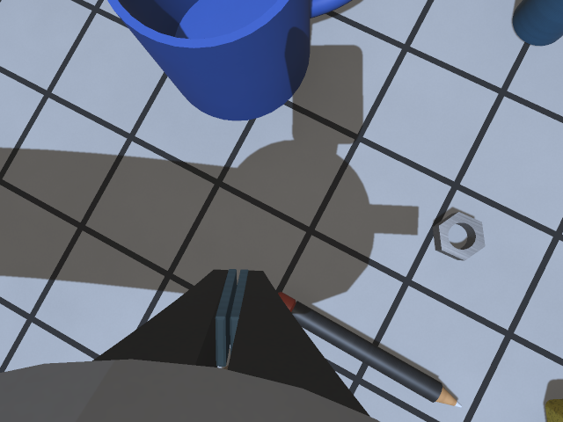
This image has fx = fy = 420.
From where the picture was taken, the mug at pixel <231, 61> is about 5.9 inches away.
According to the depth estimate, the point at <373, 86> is 8.3 inches from the camera.
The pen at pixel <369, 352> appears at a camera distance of 7.5 inches.
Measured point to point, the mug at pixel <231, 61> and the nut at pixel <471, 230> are 5.1 inches apart.
